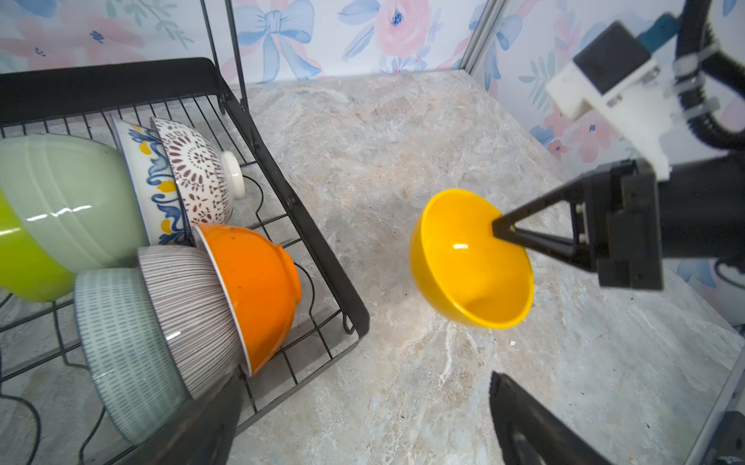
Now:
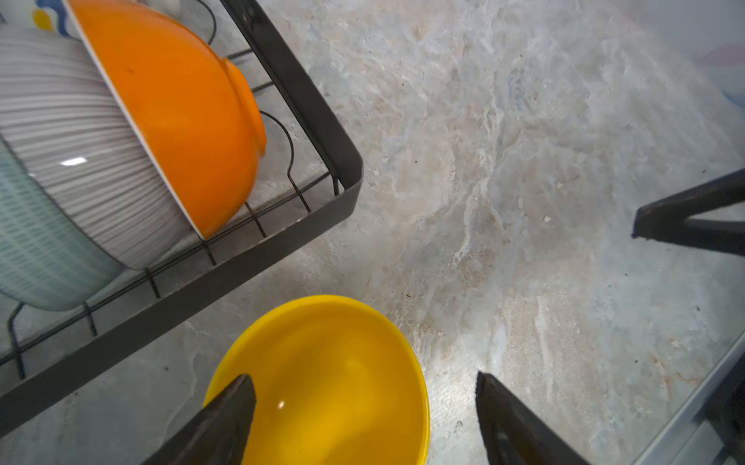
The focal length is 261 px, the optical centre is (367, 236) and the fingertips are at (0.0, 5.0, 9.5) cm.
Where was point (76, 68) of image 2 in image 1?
[195, 264]
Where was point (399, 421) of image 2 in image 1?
out of view
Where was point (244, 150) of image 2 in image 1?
[288, 309]
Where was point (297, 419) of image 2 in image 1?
out of view
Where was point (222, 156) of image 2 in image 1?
[277, 321]
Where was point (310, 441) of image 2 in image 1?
out of view
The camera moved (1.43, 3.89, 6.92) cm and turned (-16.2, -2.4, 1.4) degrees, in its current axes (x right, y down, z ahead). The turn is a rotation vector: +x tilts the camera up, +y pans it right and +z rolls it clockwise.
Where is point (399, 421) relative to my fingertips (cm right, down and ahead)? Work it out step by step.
Same point in image 1: out of view, so can't triangulate
Depth by eye ≈ 14.9 cm
Right of the camera ≈ 1.9 cm
Down from the camera ≈ 9.9 cm
Offset = (right, down, depth) - fingertips = (1.9, 9.9, 14.9) - (0.0, 5.0, 9.5) = (1.9, 4.9, 5.4) cm
Between the fingers? no
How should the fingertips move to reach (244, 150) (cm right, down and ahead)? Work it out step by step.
Same point in image 1: (288, 309)
Lens distortion: small, but non-square pixels can throw off triangulation
Depth by eye ≈ 13.4 cm
Right of the camera ≈ -6.3 cm
Down from the camera ≈ -4.1 cm
Offset = (right, down, depth) - fingertips = (-6.3, -4.1, 13.4) - (0.0, 5.0, 9.5) = (-6.3, -9.1, 3.9) cm
Between the fingers? no
